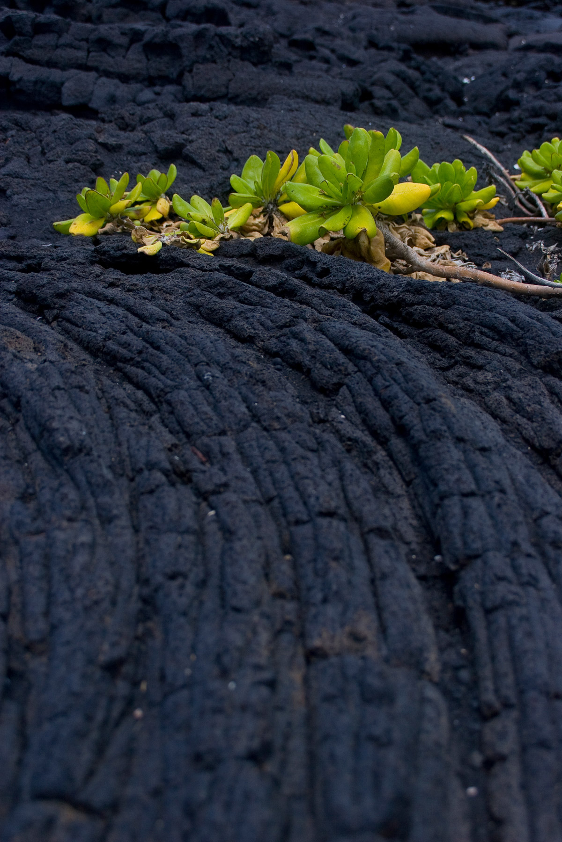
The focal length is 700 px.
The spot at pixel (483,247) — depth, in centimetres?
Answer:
135.6 cm.
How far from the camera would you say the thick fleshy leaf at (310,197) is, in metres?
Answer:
1.198 m.
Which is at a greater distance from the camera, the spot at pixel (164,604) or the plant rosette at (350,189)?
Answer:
The plant rosette at (350,189).
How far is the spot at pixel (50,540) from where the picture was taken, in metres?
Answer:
0.773 m.
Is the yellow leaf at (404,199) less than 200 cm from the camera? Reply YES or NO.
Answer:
YES.
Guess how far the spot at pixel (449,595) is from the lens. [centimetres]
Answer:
78.5 cm.
